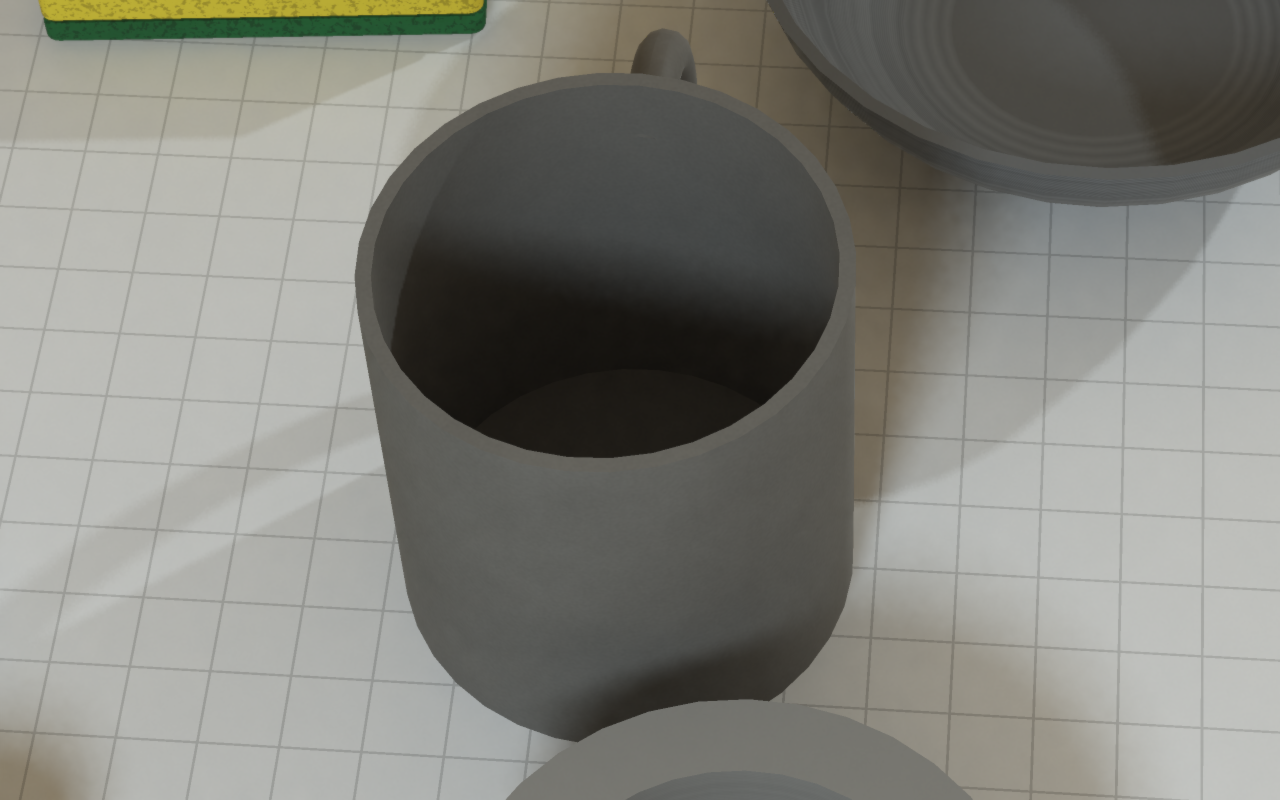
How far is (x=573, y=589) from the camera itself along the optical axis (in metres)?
0.678

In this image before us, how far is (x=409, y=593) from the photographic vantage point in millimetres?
738

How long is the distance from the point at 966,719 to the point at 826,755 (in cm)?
6.6

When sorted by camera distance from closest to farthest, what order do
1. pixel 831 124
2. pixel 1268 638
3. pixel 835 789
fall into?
pixel 835 789
pixel 1268 638
pixel 831 124

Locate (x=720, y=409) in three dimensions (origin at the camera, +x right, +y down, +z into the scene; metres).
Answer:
(0.017, 0.002, 0.765)

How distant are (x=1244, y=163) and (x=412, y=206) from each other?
17.2cm

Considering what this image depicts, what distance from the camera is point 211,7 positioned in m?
0.825

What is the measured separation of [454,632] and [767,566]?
0.220ft

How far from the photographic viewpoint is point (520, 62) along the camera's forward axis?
82.7cm

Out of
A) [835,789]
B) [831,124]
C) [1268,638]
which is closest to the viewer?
[835,789]

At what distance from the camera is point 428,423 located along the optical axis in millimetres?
656

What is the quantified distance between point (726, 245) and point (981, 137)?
98mm

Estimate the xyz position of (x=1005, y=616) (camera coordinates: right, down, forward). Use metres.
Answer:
(0.073, 0.043, 0.738)

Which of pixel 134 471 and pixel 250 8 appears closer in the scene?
pixel 134 471

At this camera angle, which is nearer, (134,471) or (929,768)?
(929,768)

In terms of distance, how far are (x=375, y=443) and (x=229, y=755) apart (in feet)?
0.257

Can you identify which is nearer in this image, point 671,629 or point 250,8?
point 671,629

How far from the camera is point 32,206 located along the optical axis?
31.86 inches

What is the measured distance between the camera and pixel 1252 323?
0.777m

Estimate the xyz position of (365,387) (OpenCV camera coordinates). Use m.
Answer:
(-0.058, -0.003, 0.777)

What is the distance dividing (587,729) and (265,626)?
72 millimetres

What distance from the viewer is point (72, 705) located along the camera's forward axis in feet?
2.412

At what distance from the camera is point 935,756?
0.720m
